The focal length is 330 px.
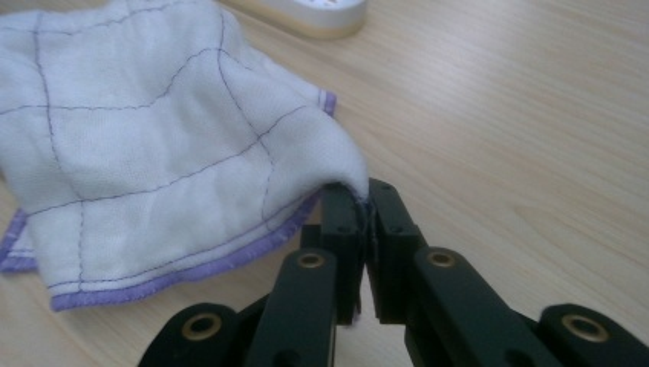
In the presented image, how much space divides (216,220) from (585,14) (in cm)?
35.7

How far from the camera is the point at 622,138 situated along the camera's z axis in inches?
8.69

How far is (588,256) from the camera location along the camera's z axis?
0.176 m

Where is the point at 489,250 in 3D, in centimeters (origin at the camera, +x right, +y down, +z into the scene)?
(8.8, 3.5, 17.5)

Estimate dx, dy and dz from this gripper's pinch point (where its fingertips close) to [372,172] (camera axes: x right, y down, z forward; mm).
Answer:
(20, -16, 84)

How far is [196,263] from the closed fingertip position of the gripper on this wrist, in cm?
7.0

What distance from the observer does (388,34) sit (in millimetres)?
264

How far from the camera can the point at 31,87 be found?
0.558 ft

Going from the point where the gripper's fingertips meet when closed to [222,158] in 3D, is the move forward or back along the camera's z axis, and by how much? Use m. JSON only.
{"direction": "forward", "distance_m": 0.042}

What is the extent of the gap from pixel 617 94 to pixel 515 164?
118 millimetres

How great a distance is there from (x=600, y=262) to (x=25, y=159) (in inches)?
11.50

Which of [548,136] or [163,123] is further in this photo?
[548,136]

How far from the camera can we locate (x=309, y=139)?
0.396 feet

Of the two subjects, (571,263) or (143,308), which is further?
(571,263)

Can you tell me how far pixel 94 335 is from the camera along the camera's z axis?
14.5 centimetres

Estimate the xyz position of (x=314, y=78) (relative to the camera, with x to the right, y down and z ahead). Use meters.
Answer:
(-0.006, -0.075, 0.234)

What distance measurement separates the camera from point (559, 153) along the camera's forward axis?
0.211 metres

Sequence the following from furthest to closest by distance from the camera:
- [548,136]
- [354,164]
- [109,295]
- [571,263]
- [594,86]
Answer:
[594,86] → [548,136] → [571,263] → [109,295] → [354,164]

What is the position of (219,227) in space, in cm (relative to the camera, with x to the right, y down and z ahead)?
(-4.3, 1.8, 13.8)

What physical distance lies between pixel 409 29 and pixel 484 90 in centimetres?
8.1

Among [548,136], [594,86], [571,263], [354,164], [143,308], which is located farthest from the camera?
[594,86]

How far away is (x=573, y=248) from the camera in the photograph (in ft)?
0.583

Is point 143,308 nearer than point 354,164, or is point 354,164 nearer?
point 354,164

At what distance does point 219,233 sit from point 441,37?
0.234 m

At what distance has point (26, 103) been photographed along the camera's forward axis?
167mm

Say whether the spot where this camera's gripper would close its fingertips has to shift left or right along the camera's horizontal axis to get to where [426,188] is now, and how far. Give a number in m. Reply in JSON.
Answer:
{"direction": "right", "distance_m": 0.051}

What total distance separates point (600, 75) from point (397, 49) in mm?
156
